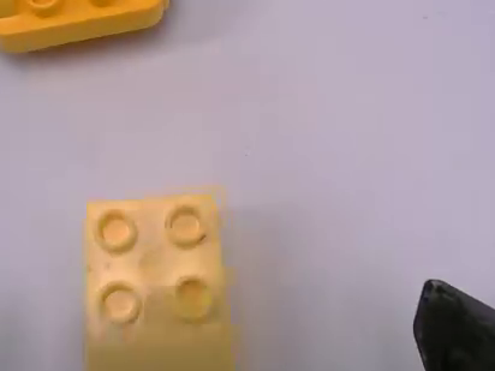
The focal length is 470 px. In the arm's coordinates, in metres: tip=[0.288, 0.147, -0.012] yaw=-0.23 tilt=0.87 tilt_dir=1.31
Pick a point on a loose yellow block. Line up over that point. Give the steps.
Loose yellow block: pixel (159, 324)
Where the gripper would land: (186, 312)
Gap right in the image ≈ -0.006 m
Gap up in the image ≈ -0.002 m
Image right, in the arm's axes = (cos(yaw), sin(yaw)) = (cos(-0.23), sin(-0.23)) = (0.974, -0.228)
Image up, in the arm's axes = (-sin(yaw), cos(yaw)) = (0.228, 0.974)
Move = gap right × image right + gap up × image up = -0.006 × (0.974, -0.228) + (-0.002) × (0.228, 0.974) = (-0.006, -0.001) m
Target = tip + move = (0.288, 0.147) + (-0.006, -0.001) = (0.282, 0.146) m
Length of the move = √((-0.006)² + (-0.001)²) = 0.006 m
Lined up already (within 0.02 m)? 0.006 < 0.02, so yes
